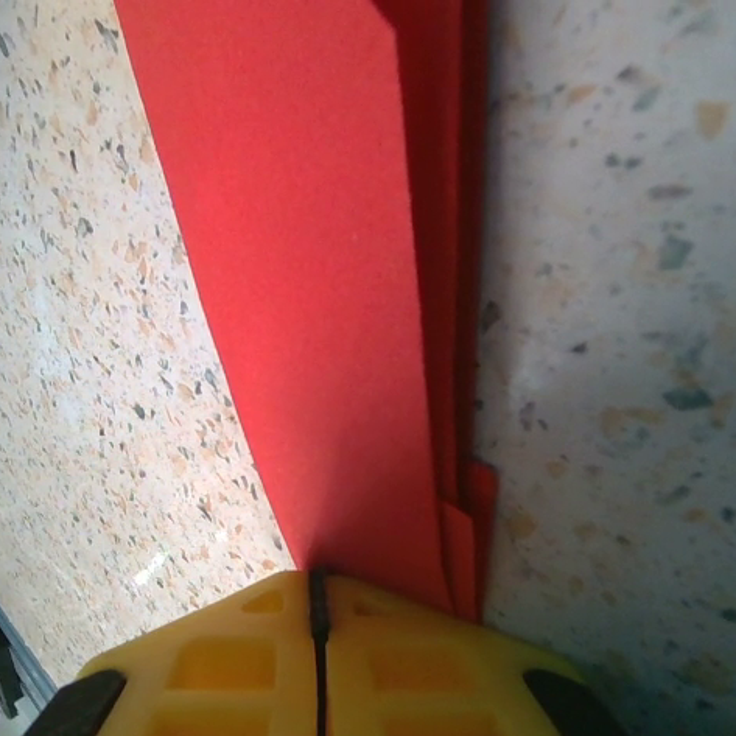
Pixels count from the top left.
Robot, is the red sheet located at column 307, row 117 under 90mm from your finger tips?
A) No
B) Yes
B
